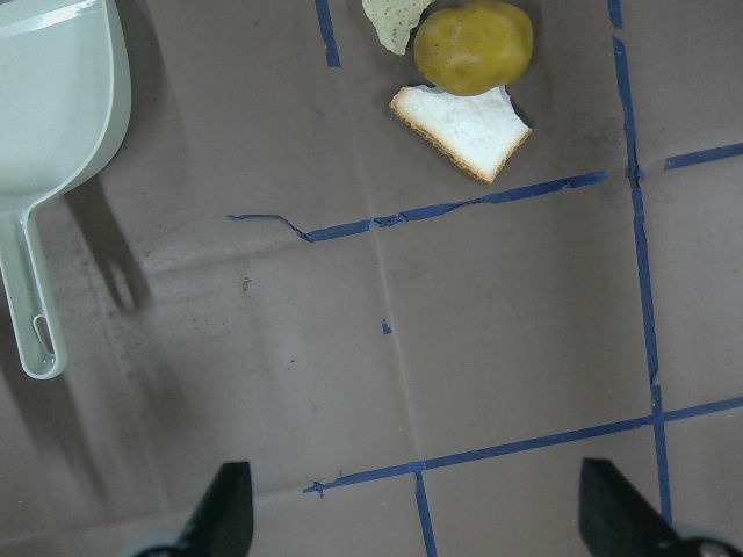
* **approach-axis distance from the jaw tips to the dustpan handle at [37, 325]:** 0.26 metres
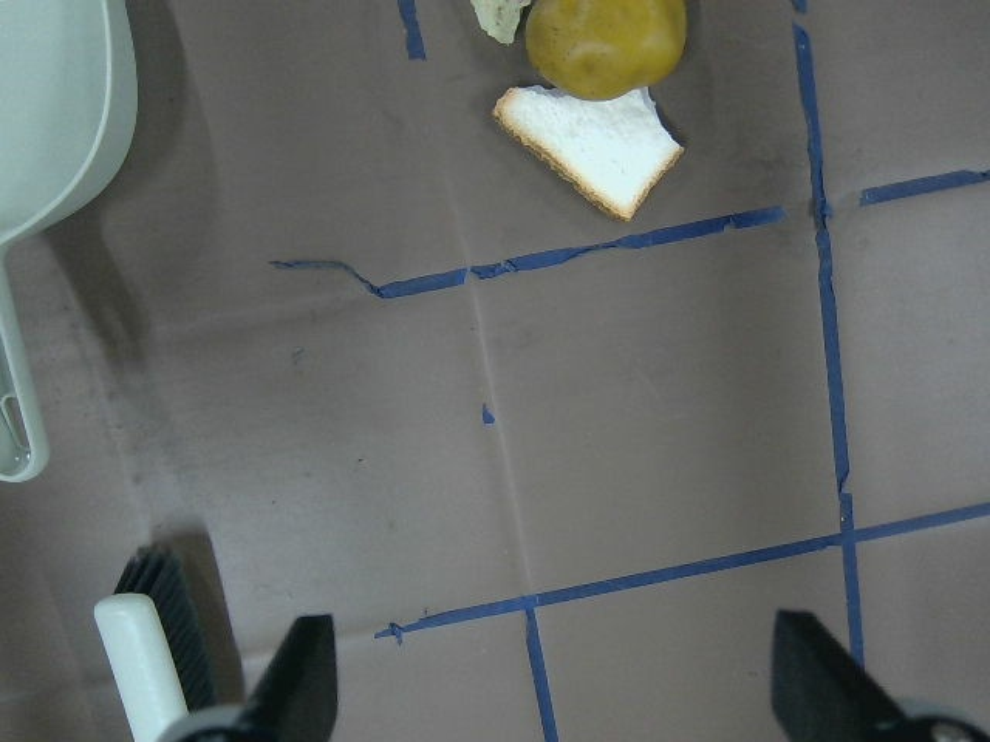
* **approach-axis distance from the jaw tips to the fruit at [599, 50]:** 0.26 metres
